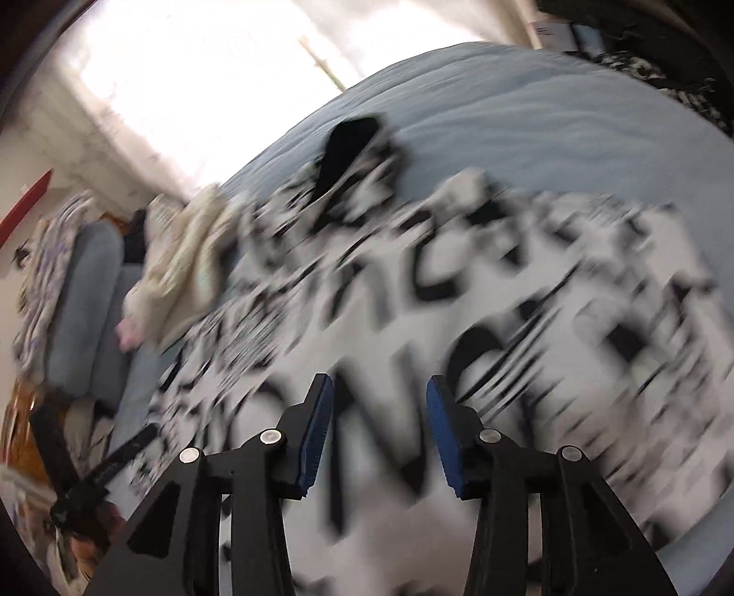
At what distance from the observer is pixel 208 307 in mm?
497

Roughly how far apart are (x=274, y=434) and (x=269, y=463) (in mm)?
11

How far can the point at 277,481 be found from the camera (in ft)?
0.214

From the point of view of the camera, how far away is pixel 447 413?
9.3cm

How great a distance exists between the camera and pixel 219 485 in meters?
0.064

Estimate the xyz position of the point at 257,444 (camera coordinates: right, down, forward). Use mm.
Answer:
(-35, 39, 74)

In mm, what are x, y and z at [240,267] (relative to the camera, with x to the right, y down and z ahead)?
(-245, -84, 478)

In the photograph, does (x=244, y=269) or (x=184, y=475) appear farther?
(x=244, y=269)

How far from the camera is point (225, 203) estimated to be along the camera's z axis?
603 millimetres

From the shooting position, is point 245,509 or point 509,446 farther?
point 509,446

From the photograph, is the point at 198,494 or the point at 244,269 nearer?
the point at 198,494

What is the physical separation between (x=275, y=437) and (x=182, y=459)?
0.032 metres

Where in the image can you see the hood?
(358, 151)

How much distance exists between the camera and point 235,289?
463mm

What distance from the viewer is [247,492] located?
0.056 m

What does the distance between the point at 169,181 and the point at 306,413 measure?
226.5 cm

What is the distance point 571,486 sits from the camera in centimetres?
5.2

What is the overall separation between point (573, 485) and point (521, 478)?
0.017 meters
